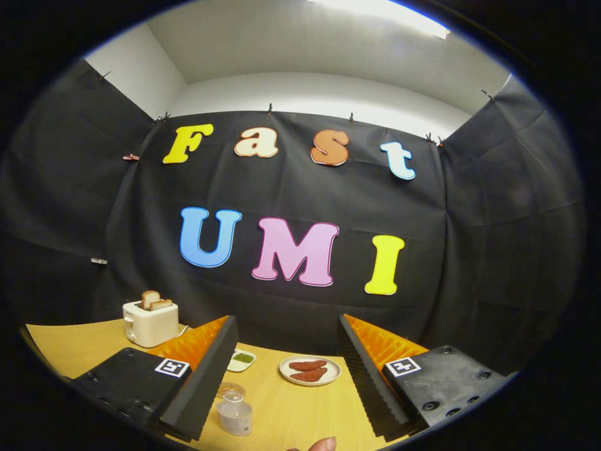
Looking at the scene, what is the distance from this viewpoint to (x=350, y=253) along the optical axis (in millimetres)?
847

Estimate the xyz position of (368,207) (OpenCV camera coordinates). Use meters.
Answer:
(0.311, -0.095, 0.903)

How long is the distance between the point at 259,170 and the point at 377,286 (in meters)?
0.821

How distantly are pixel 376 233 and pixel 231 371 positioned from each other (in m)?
0.824

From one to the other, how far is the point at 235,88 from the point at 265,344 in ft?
6.451

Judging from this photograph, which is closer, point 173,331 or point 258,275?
point 173,331

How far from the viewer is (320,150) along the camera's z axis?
99.3cm

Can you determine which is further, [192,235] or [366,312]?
[192,235]

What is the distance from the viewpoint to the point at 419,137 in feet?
3.439

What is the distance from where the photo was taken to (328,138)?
3.332ft

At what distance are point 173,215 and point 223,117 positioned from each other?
0.768 m

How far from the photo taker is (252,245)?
33.72 inches

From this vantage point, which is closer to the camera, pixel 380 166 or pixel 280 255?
pixel 280 255

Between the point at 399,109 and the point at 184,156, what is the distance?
1.530 metres

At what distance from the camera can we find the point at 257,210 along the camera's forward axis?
899mm

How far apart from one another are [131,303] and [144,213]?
0.632 m

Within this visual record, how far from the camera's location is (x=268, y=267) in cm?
83.1

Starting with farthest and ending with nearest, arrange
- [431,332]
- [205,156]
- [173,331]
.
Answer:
[205,156] → [431,332] → [173,331]

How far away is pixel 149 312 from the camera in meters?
0.463

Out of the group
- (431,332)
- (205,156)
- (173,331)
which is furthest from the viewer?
(205,156)

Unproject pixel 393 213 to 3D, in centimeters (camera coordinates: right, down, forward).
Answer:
(43.8, -6.9, 89.7)

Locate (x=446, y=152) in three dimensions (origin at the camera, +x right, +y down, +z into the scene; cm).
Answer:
(91.9, -53.3, 96.4)

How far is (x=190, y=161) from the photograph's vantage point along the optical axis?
97.7 cm
